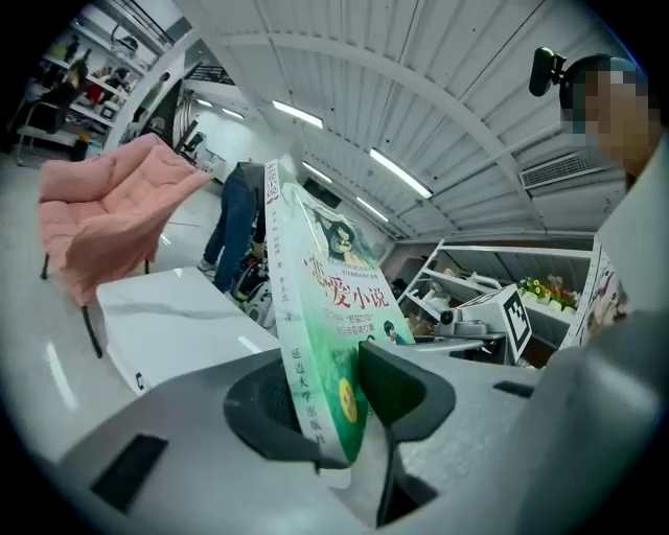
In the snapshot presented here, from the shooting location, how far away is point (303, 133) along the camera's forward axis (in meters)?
3.50

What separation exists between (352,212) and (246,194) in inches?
182.56

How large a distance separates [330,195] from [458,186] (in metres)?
3.97

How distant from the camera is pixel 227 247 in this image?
3.200 ft

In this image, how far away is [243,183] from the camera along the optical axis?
898 mm

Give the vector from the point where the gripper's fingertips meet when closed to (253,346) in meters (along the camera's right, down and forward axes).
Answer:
(-0.333, 0.278, 0.448)

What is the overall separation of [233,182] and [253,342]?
1.01 meters

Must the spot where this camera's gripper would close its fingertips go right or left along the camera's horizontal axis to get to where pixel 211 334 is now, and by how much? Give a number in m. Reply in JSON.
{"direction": "left", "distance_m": 0.453}

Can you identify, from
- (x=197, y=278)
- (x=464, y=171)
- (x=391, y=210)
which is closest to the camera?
(x=197, y=278)

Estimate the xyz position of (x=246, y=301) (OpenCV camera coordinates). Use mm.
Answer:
(-720, 303, 1184)

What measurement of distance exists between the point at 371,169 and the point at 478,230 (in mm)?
2653

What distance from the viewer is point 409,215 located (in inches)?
164.62

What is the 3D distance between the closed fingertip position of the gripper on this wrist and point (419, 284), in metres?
2.45

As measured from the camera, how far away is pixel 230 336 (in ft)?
1.70

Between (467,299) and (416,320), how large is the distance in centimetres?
74.3

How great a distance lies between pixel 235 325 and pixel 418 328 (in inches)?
64.52

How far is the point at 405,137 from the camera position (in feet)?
6.21

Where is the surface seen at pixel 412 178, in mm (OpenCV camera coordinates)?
(1212, -1343, 2126)

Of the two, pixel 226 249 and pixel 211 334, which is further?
pixel 226 249

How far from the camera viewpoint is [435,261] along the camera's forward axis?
214.4cm

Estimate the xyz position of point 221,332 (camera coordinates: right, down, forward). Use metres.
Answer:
(-0.431, 0.261, 0.501)

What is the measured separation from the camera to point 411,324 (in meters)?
1.62

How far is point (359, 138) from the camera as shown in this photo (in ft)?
8.54

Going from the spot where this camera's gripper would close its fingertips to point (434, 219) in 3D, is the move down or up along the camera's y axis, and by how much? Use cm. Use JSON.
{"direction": "up", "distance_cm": 113.6}

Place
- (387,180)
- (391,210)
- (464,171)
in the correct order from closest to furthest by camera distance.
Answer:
(464,171) < (387,180) < (391,210)

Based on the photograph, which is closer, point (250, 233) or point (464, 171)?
point (250, 233)

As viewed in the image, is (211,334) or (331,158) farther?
(331,158)
